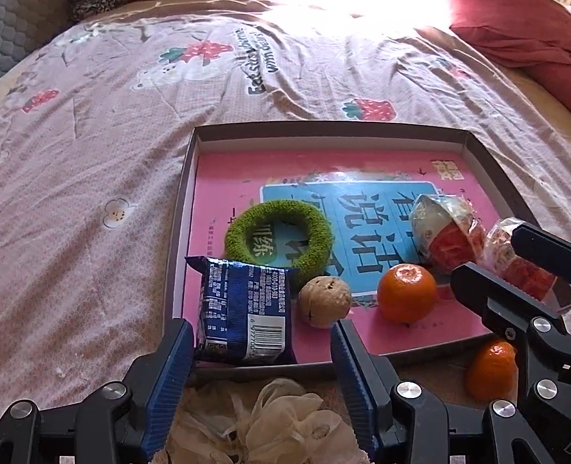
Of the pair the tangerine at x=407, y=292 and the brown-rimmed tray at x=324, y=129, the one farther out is the brown-rimmed tray.
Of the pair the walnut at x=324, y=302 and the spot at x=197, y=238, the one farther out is the spot at x=197, y=238.
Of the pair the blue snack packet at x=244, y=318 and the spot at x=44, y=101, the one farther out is the spot at x=44, y=101.
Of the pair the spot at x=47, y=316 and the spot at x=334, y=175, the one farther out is the spot at x=334, y=175.
